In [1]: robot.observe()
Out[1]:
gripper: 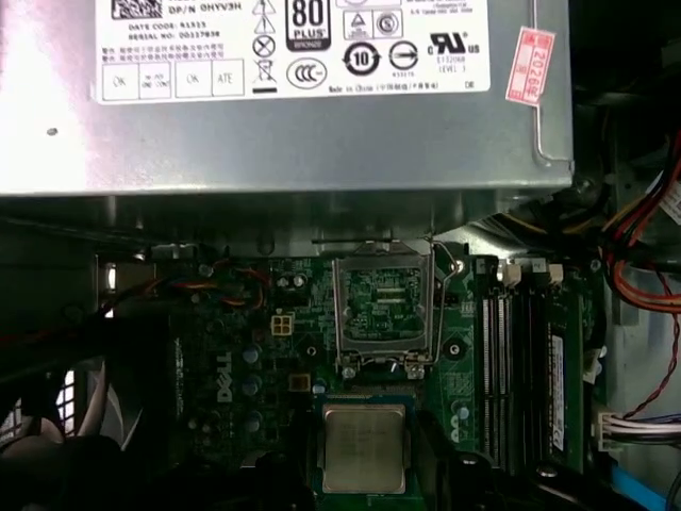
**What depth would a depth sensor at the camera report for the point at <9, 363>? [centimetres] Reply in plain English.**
The camera is 10.0 cm from the point at <9, 363>.

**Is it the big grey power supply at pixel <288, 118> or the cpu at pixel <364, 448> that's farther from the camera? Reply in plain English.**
Farther: the cpu

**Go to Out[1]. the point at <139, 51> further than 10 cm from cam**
no

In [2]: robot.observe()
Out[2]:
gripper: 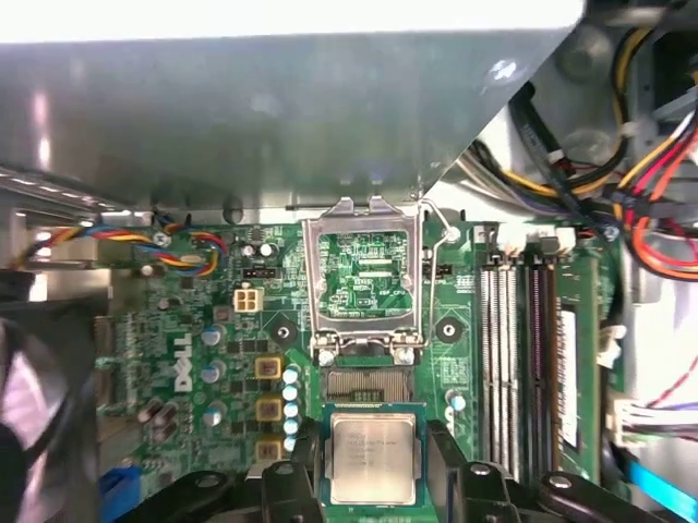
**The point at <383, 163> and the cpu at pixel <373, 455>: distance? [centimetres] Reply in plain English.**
10.0 cm or so.

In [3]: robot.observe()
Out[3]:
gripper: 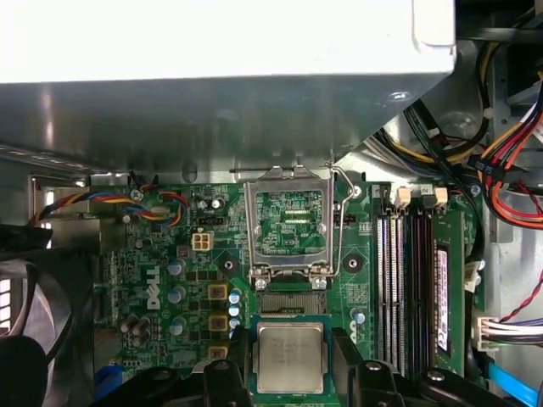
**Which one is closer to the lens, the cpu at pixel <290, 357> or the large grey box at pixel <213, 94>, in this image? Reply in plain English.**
The large grey box, I think.

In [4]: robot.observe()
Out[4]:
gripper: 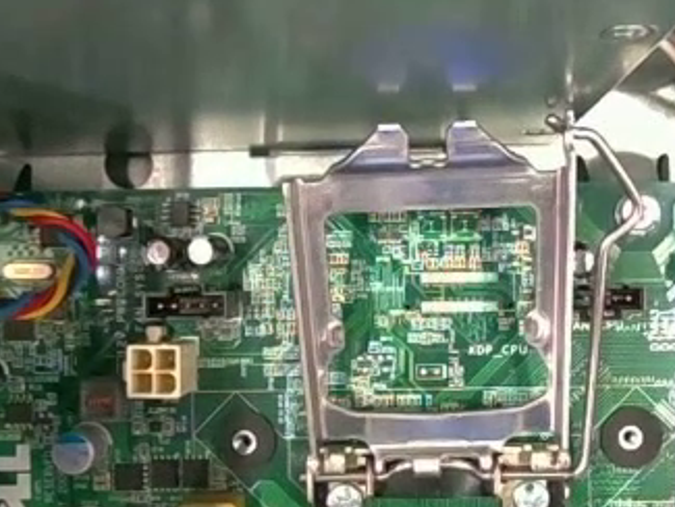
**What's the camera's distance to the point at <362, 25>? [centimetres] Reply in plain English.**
Looks like 9.0 cm.

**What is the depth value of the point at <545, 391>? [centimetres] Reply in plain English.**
Estimated at 15.6 cm.

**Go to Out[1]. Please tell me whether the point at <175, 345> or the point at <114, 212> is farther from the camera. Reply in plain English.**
The point at <175, 345> is the farther one.

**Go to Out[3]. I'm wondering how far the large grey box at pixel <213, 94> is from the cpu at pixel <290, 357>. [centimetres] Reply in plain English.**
About 12.1 cm.

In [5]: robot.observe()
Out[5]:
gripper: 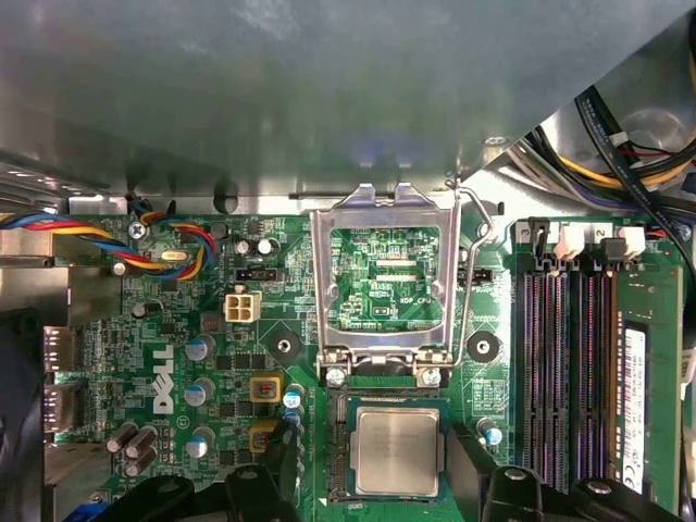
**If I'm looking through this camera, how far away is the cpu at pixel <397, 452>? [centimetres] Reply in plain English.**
The camera is 15.9 cm from the cpu at pixel <397, 452>.

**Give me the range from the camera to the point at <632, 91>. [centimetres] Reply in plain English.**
Around 17.6 cm.

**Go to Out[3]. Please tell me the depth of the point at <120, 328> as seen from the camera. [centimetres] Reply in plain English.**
About 20.5 cm from the camera.

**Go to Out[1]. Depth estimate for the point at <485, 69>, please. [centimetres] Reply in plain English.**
Close to 8.2 cm.

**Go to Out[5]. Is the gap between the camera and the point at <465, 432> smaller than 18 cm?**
yes

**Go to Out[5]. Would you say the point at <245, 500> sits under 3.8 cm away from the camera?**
no

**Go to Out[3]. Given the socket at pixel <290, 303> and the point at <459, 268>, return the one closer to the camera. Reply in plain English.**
I'd say the point at <459, 268>.

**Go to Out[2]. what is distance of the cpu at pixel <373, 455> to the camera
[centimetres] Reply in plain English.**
15.1 cm or so.

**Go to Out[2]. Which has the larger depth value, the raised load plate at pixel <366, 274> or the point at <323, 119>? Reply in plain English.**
It's the raised load plate at pixel <366, 274>.

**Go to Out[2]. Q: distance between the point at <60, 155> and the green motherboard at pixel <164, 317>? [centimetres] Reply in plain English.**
Around 10.2 cm, point to point.

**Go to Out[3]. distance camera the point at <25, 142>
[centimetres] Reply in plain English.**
Approximately 11.9 cm.

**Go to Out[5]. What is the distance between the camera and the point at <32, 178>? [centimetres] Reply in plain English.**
Somewhere near 13.9 cm.

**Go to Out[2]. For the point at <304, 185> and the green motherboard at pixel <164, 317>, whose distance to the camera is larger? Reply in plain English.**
The farther one is the green motherboard at pixel <164, 317>.

